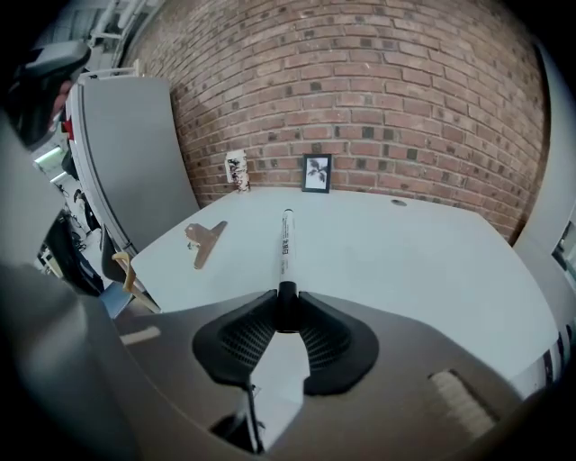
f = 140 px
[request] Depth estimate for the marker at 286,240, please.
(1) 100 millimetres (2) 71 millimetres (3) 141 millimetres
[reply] (3)
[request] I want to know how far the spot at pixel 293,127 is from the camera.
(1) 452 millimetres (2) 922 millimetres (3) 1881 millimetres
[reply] (1)
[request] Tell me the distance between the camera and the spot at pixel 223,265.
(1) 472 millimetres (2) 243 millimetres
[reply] (2)
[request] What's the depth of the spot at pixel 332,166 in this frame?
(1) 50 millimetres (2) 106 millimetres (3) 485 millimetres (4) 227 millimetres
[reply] (3)
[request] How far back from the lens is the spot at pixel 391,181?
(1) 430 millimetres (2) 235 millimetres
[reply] (1)
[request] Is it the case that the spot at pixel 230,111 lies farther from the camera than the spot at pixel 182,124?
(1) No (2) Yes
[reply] (1)
